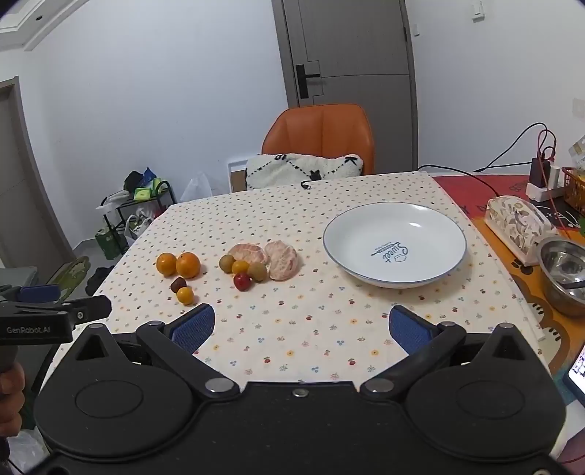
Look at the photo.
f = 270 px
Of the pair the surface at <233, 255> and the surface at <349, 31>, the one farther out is the surface at <349, 31>.
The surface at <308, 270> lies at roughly 15 inches from the camera.
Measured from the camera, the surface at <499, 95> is 29 inches away.
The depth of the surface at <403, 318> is 5 inches.
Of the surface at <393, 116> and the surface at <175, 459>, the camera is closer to the surface at <175, 459>.
